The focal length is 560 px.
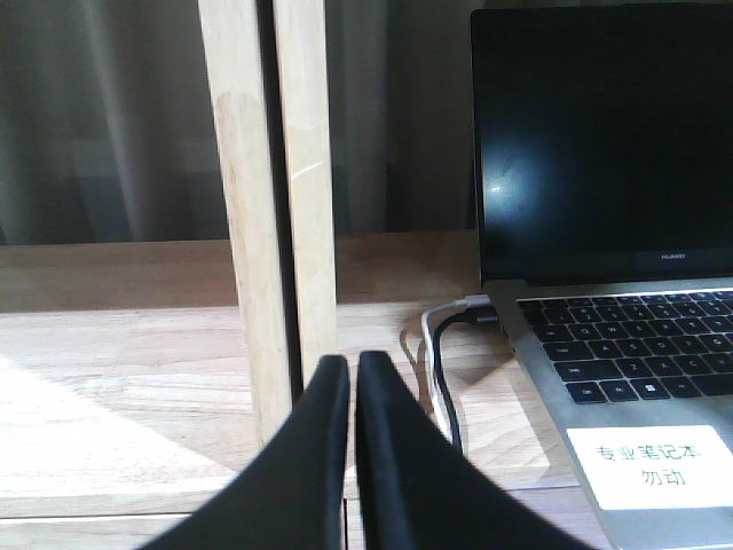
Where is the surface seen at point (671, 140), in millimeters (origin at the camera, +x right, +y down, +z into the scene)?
(249, -88, 449)

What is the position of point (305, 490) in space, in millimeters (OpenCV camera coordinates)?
(-6, 29, 69)

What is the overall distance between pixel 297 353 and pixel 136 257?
1.049ft

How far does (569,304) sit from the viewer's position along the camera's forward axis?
41.9 cm

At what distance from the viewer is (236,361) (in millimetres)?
386

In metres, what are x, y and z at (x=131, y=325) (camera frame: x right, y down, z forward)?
(-0.169, 0.055, 0.429)

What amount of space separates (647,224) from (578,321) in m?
0.115

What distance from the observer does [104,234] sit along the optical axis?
66.5 cm

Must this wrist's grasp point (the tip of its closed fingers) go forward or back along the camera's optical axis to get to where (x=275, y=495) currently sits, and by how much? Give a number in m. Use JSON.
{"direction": "back", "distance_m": 0.052}

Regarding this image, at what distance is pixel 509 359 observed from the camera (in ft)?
1.263

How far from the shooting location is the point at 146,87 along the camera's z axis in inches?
23.23

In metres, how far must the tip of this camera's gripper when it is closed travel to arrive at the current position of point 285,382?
0.158

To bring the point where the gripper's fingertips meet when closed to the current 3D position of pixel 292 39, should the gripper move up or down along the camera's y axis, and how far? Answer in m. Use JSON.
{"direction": "up", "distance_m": 0.107}

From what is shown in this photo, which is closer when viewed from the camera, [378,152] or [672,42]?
[672,42]

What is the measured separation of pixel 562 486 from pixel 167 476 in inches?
8.24

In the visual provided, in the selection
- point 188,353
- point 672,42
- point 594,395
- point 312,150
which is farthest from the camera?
point 672,42

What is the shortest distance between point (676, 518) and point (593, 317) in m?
0.161

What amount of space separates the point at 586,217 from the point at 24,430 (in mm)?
416

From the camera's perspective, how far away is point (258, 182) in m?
0.225

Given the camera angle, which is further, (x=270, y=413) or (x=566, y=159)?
(x=566, y=159)

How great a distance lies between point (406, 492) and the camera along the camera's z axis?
0.227 feet

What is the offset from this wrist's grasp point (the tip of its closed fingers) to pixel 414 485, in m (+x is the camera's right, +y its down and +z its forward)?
(0.007, -0.001, -0.049)

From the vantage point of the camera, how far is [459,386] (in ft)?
1.187

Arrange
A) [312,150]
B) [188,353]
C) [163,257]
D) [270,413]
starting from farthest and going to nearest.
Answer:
[163,257]
[188,353]
[270,413]
[312,150]

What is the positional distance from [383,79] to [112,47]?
0.273 m

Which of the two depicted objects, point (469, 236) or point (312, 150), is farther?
point (469, 236)

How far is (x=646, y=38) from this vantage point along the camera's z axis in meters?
0.441
